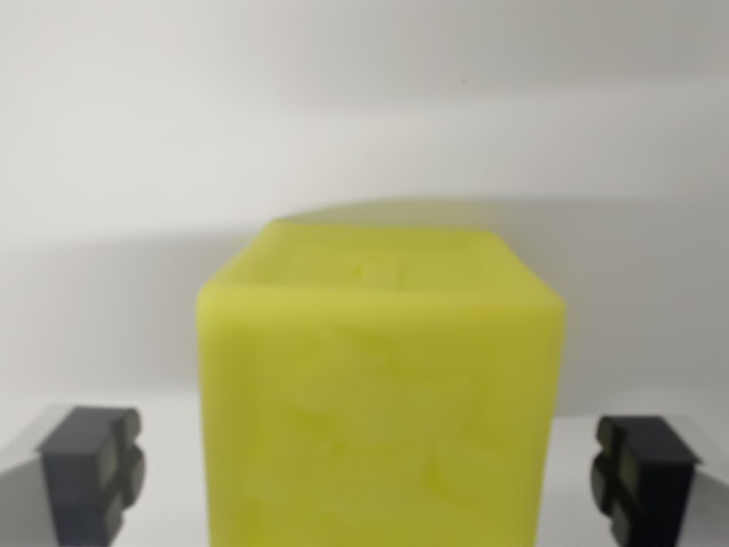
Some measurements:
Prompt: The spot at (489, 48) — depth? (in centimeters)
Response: 12.7 centimeters

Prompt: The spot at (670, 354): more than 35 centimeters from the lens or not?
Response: no

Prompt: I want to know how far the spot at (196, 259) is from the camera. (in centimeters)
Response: 14.1 centimeters

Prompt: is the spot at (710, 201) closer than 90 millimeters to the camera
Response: no

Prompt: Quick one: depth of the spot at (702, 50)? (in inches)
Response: 5.0 inches

